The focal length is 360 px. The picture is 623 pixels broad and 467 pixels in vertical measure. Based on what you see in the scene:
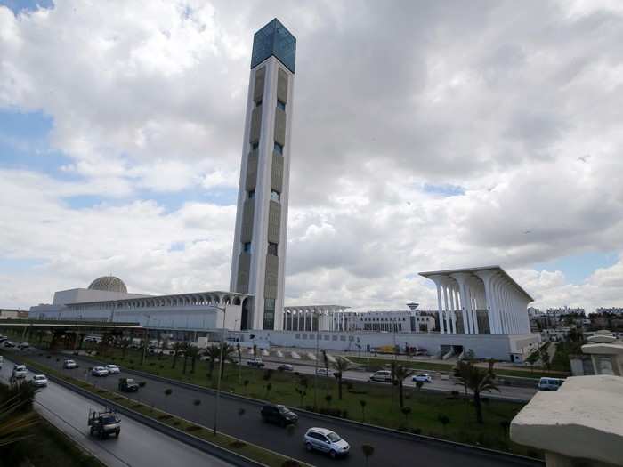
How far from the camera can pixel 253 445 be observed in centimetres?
2217

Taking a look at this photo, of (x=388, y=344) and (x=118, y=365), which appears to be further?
(x=388, y=344)

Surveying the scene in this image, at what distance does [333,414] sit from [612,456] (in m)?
28.4

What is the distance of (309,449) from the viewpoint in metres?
21.9

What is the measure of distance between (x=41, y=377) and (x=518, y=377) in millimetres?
55394

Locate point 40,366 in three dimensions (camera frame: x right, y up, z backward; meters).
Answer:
(-38.69, -19.06, -50.69)

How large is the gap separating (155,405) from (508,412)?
31059mm

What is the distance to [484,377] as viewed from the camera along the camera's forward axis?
28781 millimetres

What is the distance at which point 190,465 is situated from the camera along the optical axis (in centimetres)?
1920

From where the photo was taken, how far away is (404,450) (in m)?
21.9

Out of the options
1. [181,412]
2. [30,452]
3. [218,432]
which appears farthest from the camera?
[181,412]

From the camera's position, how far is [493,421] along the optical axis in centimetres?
2802

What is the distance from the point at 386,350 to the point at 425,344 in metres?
8.30

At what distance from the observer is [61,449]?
20734mm

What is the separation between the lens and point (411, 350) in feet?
237

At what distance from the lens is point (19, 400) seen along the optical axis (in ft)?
58.1

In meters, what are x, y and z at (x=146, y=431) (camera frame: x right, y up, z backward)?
(-11.54, -13.88, -24.83)

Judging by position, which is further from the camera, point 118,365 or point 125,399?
point 118,365

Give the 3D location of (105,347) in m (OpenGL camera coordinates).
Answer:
(-45.88, -25.37, -79.06)

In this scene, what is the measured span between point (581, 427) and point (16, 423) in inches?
342

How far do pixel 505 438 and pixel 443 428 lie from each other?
4011 millimetres

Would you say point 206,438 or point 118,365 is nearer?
point 206,438

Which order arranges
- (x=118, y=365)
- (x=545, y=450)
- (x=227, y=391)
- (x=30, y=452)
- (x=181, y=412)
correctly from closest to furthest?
(x=545, y=450) < (x=30, y=452) < (x=181, y=412) < (x=227, y=391) < (x=118, y=365)
